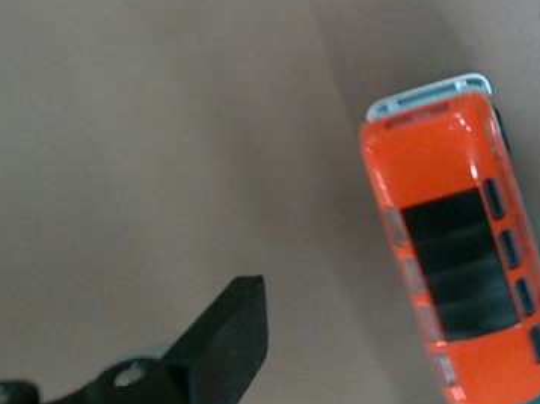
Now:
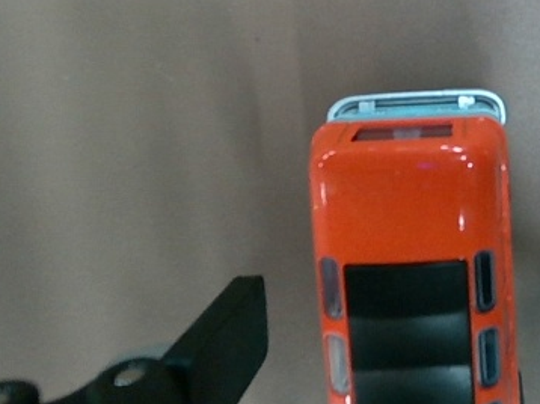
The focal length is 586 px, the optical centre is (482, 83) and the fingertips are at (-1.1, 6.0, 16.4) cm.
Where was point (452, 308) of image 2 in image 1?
[476, 220]
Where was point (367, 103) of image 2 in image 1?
[391, 102]
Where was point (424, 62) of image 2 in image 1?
[426, 64]
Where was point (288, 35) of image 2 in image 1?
[326, 69]
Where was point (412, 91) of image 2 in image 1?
[421, 86]
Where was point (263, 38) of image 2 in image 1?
[307, 75]
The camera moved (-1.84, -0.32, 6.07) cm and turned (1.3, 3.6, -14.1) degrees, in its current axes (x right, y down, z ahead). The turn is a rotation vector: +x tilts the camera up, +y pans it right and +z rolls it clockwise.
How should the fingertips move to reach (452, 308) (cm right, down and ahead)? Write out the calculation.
In image 1: (476, 220)
Lens distortion: small
Corrected for the turn = (476, 220) rotated by (-1.3, -3.6, 14.1) degrees = (404, 224)
Disparity in y = 224 − 308 = -84 px
Pixels from centre = 224 − 83 = 141 px
Depth = (focal length × move down − pixels from centre × move ahead) ÷ disparity = (586 × (-0.32) − 141 × 6.07) ÷ (-84) = (-187.52 − 855.87) ÷ (-84) = -1043.39 ÷ (-84) = 12.4 cm
Right of the camera = (x − centre x) × depth ÷ focal length = (452 − 482) × 12.4 ÷ 586 = -0.6 cm
Down from the camera = (y − centre y) × depth ÷ focal length = (308 − 83) × 12.4 ÷ 586 = 4.8 cm
From the fingertips = (right, down, depth) − fingertips = (-0.6, 4.8, 12.4) − (-1.1, 6.0, 16.4) = (0.5, -1.2, -4.0) cm
Between the fingers? maybe
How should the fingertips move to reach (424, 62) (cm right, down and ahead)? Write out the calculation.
In image 1: (426, 64)
Lens distortion: small
Corrected for the turn = (426, 64) rotated by (-1.3, -3.6, 14.1) degrees = (394, 59)
Disparity in x = 394 − 424 = -30 px
Pixels from centre = 394 − 482 = -88 px
Depth = (focal length × move right − pixels from centre × move ahead) ÷ disparity = (586 × (-1.84) − (-88) × 6.07) ÷ (-30) = (-1078.24 − (-534.16)) ÷ (-30) = -544.08 ÷ (-30) = 18.1 cm
Right of the camera = (x − centre x) × depth ÷ focal length = (424 − 482) × 18.1 ÷ 586 = -1.8 cm
Down from the camera = (y − centre y) × depth ÷ focal length = (62 − 83) × 18.1 ÷ 586 = -0.6 cm
From the fingertips = (right, down, depth) − fingertips = (-1.8, -0.6, 18.1) − (-1.1, 6.0, 16.4) = (-0.7, -6.6, 1.7) cm
Between the fingers? no
